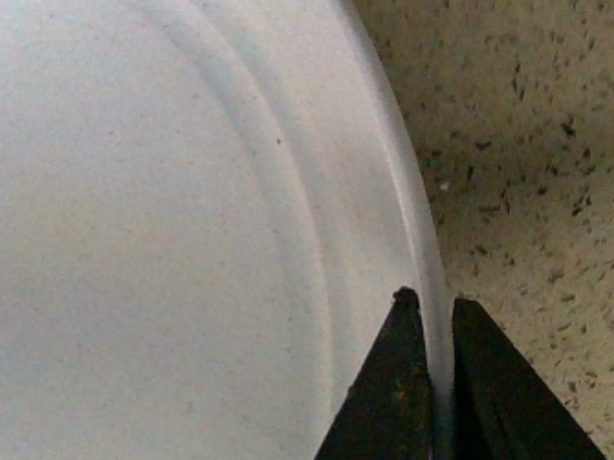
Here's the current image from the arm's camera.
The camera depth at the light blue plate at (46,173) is 154 mm.
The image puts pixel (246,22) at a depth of 126 mm.
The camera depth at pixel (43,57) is 153 mm.
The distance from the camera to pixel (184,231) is 139 mm.
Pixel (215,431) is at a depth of 139 mm.
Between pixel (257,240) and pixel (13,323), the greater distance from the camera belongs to pixel (13,323).
